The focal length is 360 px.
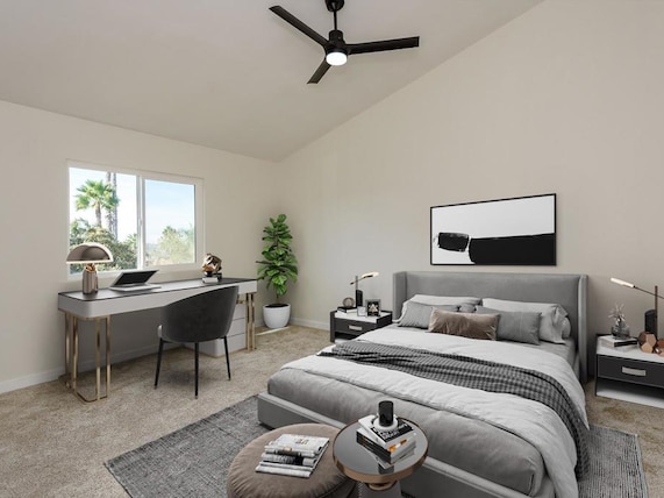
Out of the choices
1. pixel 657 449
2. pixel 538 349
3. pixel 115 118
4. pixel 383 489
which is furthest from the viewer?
pixel 115 118

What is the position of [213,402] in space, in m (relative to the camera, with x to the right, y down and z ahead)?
(-0.97, 1.25, 3.00)

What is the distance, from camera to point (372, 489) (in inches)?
56.5

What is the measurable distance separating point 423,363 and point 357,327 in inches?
77.9

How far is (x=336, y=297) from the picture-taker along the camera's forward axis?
5173mm

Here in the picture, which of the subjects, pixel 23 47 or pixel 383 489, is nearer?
pixel 383 489

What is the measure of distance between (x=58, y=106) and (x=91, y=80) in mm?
514

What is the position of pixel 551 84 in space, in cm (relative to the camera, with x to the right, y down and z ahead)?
(216, -162, 344)

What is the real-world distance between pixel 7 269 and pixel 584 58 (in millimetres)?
5598

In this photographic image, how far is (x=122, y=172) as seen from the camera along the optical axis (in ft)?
13.5

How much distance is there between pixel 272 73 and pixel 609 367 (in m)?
4.07

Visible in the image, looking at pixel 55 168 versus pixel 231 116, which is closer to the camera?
pixel 55 168

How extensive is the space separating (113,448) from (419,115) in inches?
169

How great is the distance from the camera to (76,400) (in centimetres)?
308

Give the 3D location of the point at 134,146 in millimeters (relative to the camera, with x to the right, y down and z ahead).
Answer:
(-2212, -1157, 4145)

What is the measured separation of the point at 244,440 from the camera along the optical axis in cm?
238

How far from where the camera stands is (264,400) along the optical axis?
8.14 feet

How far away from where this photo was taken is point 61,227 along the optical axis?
11.9 feet

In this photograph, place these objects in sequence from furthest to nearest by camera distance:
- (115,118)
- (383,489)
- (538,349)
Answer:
1. (115,118)
2. (538,349)
3. (383,489)

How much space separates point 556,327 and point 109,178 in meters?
4.73

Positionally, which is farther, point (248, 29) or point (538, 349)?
point (248, 29)

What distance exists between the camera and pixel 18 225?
3.38 m

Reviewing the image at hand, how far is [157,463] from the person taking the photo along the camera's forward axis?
7.10 ft
